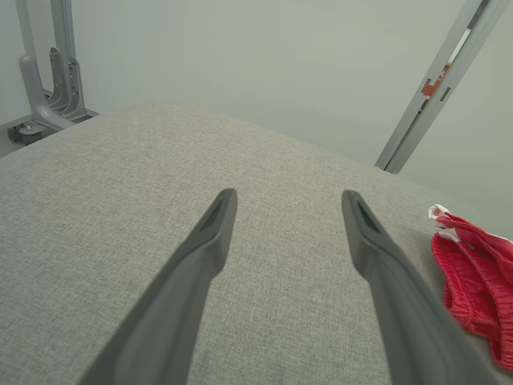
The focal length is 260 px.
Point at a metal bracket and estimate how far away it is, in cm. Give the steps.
Pixel: (59, 100)
Endpoints: (58, 52), (58, 107)
Span in the image = 107 - 52 = 55 px
Real span ≈ 17.6 cm
Depth = focal length × real span / span in the image = 260 × 17.6 / 55 = 83.2 cm
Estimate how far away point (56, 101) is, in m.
0.838
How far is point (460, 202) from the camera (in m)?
0.432
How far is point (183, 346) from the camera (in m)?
0.061
